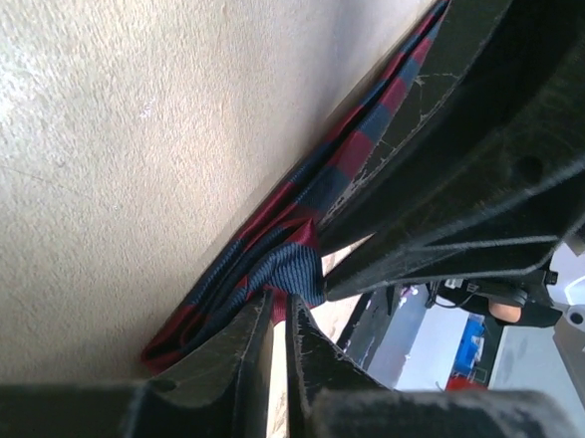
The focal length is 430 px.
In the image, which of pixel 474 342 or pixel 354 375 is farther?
pixel 474 342

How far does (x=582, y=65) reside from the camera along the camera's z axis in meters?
0.09

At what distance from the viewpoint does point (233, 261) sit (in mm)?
145

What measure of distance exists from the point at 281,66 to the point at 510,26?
0.07 m

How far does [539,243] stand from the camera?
0.15m

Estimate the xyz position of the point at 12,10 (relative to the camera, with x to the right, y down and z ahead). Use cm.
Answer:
(-4.4, -3.2, 6.8)

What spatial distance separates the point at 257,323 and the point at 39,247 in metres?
0.05

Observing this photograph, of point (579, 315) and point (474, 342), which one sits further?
point (474, 342)

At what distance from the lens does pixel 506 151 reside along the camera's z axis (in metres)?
0.11

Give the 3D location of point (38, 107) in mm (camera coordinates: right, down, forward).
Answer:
(-44, -20, 76)

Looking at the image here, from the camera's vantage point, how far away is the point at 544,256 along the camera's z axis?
0.486 feet

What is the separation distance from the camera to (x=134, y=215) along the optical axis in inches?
4.07

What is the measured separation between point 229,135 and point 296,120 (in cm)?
4.2

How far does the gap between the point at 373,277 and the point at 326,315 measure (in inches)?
5.56

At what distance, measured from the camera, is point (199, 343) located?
5.25 inches

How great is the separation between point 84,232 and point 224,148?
49 mm

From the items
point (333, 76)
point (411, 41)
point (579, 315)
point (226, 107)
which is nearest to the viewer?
point (226, 107)

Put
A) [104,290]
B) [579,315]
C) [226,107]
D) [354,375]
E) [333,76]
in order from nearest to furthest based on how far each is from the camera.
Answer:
[354,375]
[104,290]
[226,107]
[333,76]
[579,315]

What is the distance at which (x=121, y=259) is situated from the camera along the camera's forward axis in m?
0.10

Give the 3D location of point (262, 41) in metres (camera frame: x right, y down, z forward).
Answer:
(-0.009, -0.053, 0.129)

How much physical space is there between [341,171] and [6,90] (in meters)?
0.13

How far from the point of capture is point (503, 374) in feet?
9.14

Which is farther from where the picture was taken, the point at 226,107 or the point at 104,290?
the point at 226,107
